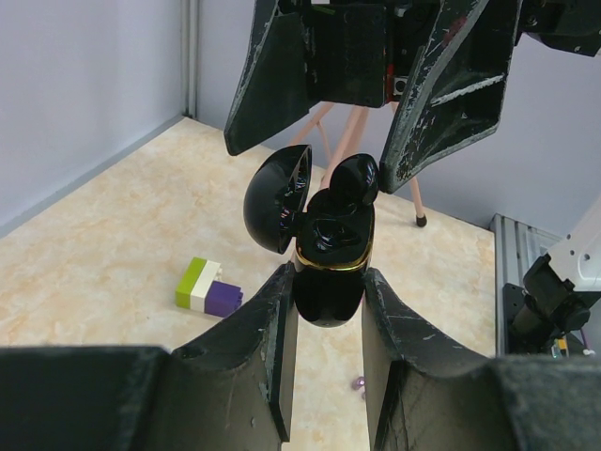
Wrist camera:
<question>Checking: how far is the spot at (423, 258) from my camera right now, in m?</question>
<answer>Depth: 0.704 m.</answer>
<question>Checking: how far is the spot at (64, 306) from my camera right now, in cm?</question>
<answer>Somewhere near 51.9 cm.</answer>
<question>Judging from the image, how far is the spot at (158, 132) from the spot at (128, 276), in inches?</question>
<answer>Best guess: 15.4 in.</answer>
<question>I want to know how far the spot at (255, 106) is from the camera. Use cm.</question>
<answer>About 18.1 cm.</answer>
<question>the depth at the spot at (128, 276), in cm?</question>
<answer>I'd estimate 56.9 cm.</answer>
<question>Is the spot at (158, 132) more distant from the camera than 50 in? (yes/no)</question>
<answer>no</answer>
